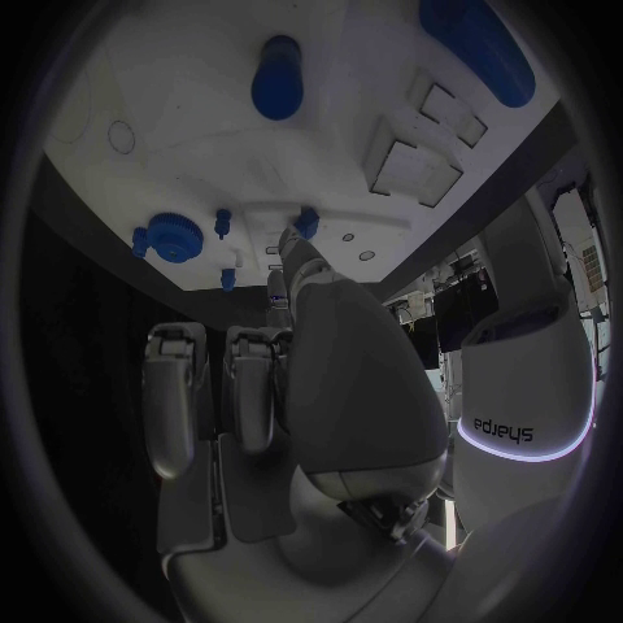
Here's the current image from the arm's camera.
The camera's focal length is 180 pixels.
**Along the viewing direction, how far away is the small blue peg at (306, 222) in metres?**
0.146

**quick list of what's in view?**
A grey robot hand, a pale table with outlined shapes, a blue gear, assorted other blue parts, and a robot arm with a light ring.

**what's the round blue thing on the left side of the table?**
a blue toothed gear

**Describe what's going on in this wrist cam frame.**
A grey robot hand is reaching over a pale work surface, with a fingertip at a small blue part. Several other blue parts, including a gear, are spread over the surface. Part of a robot arm with a glowing light ring is on the right, with a cluttered room behind it.

